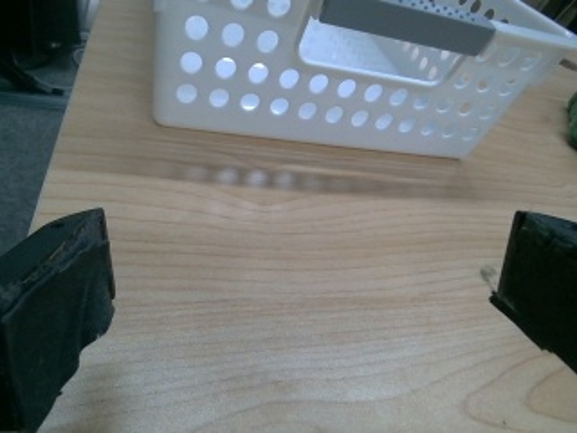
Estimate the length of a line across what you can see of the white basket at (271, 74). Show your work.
True size ≈ 19.6 cm
Edges: (155, 78), (541, 78)
Size in pixels = 541 − 155 = 386 px
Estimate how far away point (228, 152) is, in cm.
19.2
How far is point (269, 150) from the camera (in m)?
0.203
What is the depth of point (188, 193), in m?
0.167
